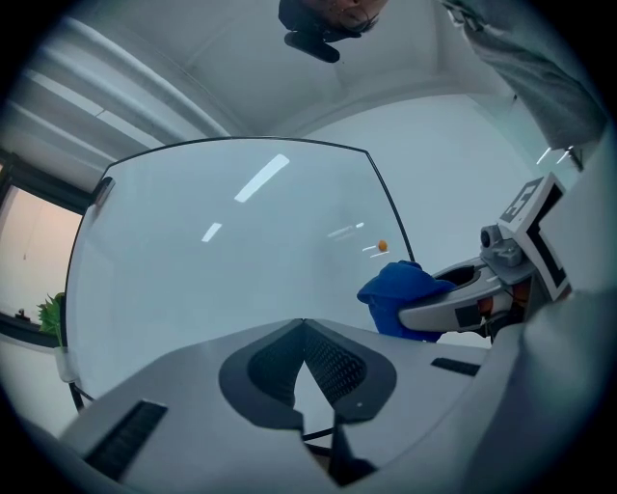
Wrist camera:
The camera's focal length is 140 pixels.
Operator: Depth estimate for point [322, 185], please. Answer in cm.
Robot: Approx. 41.5 cm.
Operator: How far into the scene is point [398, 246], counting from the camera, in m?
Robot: Approx. 0.407 m.
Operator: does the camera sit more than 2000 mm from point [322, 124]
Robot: No.
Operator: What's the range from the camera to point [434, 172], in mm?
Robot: Approx. 617 mm.
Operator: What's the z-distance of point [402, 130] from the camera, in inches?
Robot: Approx. 29.6 in.
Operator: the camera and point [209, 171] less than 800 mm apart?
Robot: Yes.
